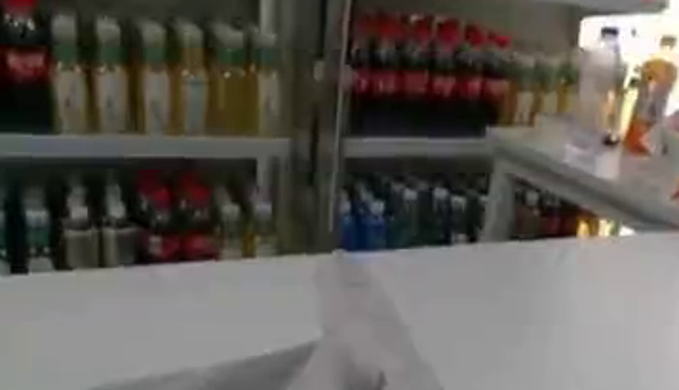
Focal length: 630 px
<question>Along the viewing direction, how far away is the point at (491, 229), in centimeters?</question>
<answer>133.7 cm</answer>
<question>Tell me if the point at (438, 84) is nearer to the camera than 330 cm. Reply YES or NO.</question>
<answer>YES</answer>
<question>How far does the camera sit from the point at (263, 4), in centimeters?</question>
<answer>158.4 cm</answer>
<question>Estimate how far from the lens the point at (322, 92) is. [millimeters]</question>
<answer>1195 mm</answer>
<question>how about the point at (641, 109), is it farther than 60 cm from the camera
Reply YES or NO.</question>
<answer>YES</answer>
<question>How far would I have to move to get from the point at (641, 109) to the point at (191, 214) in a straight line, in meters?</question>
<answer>0.896 m</answer>
